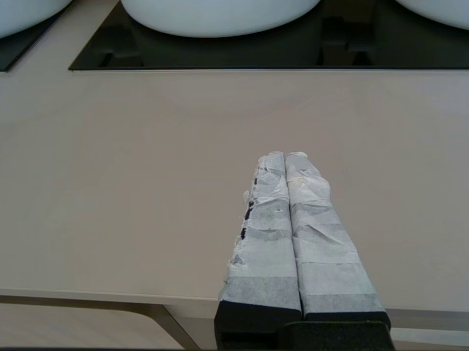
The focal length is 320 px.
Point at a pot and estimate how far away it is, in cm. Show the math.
Location: (183, 18)
Edge pixels: (134, 18), (295, 18)
Apparent span = 295 - 134 = 161 px
True span: about 22.2 cm
Distance = focal length * true span / apparent span = 320 * 22.2 / 161 = 44.1 cm
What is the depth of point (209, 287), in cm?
22.7
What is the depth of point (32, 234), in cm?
26.3
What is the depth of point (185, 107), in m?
0.354
